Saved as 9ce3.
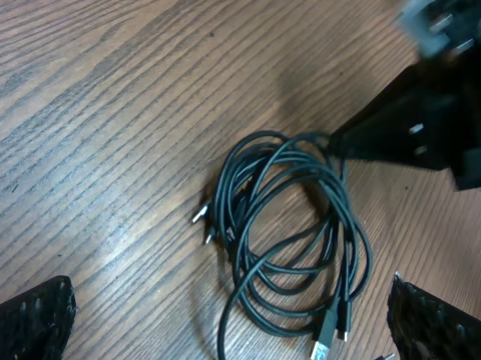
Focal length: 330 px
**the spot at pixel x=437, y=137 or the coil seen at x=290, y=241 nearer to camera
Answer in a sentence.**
Comparing how far the spot at pixel x=437, y=137 and the coil seen at x=290, y=241 are from the camera, the nearer is the spot at pixel x=437, y=137.

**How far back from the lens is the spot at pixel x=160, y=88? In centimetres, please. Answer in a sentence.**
The camera sees the spot at pixel x=160, y=88 at a depth of 24.1 cm.

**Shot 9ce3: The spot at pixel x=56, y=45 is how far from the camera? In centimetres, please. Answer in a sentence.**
The spot at pixel x=56, y=45 has a depth from the camera of 21.3 cm.

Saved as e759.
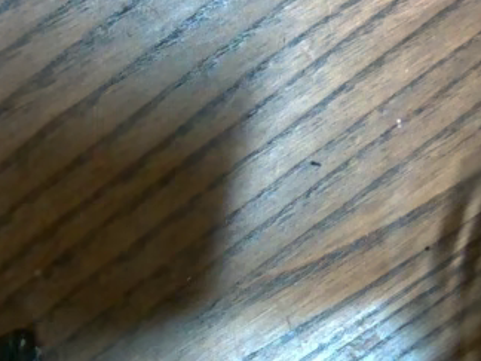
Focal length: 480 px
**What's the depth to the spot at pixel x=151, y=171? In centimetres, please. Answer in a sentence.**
Measured from the camera, the spot at pixel x=151, y=171 is 9.8 cm away.

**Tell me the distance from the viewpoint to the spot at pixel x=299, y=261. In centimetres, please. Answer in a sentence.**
The distance from the camera to the spot at pixel x=299, y=261 is 10.8 cm.

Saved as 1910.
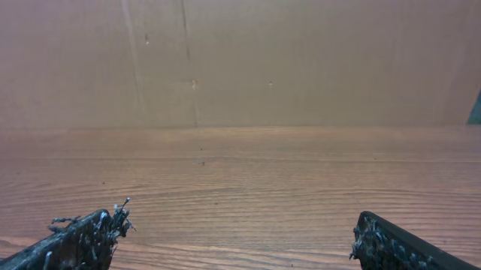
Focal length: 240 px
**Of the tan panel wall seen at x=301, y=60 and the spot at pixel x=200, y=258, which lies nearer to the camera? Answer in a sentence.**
The tan panel wall seen at x=301, y=60 and the spot at pixel x=200, y=258 differ in depth, and the closer of them is the spot at pixel x=200, y=258.

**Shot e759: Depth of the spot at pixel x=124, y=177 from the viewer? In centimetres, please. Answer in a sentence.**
Measured from the camera, the spot at pixel x=124, y=177 is 9.7 cm away.

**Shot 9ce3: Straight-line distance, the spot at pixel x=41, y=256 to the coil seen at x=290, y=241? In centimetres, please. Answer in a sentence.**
The straight-line distance between the spot at pixel x=41, y=256 and the coil seen at x=290, y=241 is 17.2 cm.

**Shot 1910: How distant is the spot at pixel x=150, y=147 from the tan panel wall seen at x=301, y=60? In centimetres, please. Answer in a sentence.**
As the crow flies, the tan panel wall seen at x=301, y=60 to the spot at pixel x=150, y=147 is 40.3 cm.

